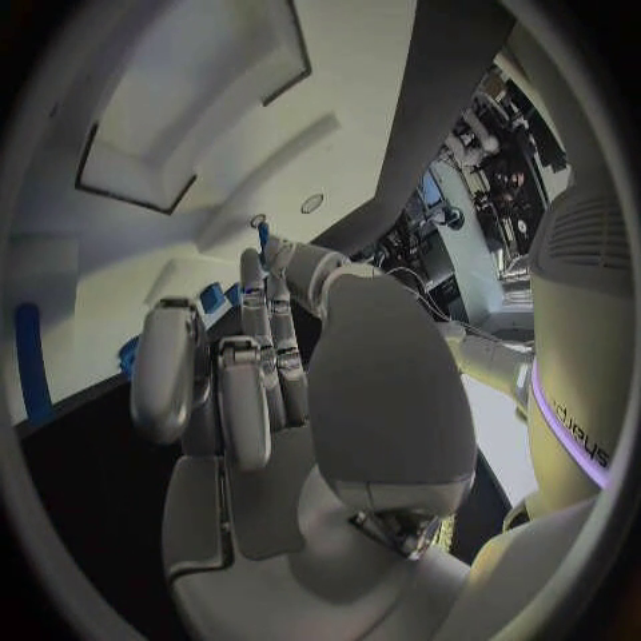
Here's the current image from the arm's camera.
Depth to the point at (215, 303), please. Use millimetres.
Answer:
156 millimeters
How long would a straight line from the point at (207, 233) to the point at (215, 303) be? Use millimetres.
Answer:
67 millimeters
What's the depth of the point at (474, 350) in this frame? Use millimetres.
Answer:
357 millimeters
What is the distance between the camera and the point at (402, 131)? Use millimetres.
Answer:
115 millimeters
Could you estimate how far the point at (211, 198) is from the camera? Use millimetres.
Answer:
82 millimeters
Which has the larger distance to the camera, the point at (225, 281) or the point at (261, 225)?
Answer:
the point at (225, 281)
